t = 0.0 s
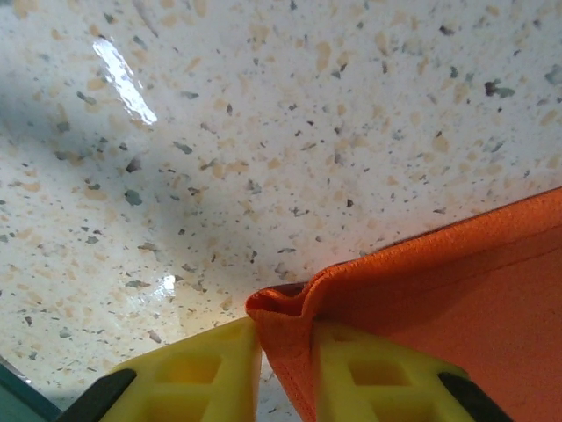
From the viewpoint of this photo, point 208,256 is 80mm away.
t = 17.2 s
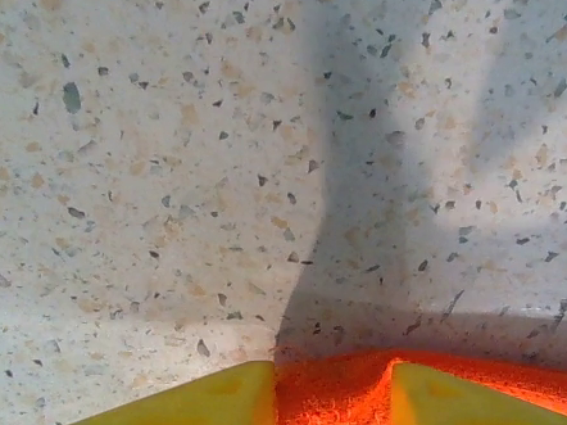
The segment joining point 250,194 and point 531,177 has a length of 56mm.
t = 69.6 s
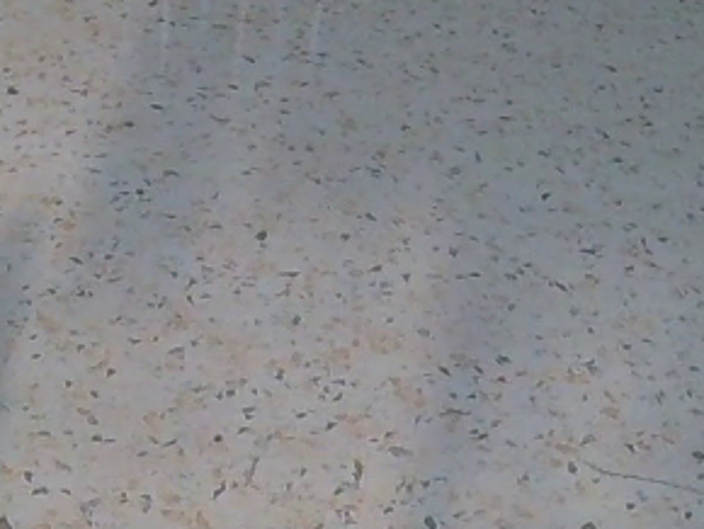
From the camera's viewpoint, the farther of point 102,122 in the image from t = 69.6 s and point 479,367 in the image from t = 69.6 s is point 102,122 in the image from t = 69.6 s.
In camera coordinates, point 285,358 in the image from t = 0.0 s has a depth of 89mm.
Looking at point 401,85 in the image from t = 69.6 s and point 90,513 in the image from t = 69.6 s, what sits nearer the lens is point 90,513 in the image from t = 69.6 s.
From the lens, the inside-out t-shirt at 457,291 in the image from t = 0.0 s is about 84mm away.
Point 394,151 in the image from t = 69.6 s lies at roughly 302mm from the camera.
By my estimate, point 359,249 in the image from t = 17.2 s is 101mm from the camera.
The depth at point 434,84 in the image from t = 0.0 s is 65mm.
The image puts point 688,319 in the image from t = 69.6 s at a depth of 269mm.
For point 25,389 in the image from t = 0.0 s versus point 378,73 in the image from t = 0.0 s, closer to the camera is point 378,73 in the image from t = 0.0 s.
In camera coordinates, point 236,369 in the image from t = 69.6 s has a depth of 224mm.
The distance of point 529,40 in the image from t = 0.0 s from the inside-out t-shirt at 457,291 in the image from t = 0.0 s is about 56mm.
